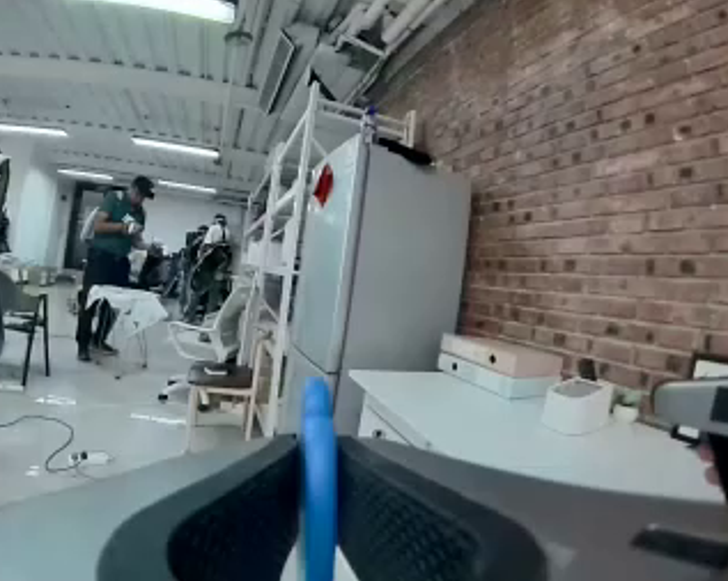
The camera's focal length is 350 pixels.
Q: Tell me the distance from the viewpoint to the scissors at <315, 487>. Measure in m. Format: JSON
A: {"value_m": 0.096}
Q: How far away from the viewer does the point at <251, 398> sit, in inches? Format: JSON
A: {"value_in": 66.0}
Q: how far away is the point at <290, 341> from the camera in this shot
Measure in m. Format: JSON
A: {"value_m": 1.610}
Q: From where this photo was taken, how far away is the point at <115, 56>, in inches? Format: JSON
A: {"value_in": 96.8}
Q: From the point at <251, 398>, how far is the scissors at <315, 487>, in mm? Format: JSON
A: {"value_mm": 1747}
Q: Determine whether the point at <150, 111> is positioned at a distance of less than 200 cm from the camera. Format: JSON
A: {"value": false}
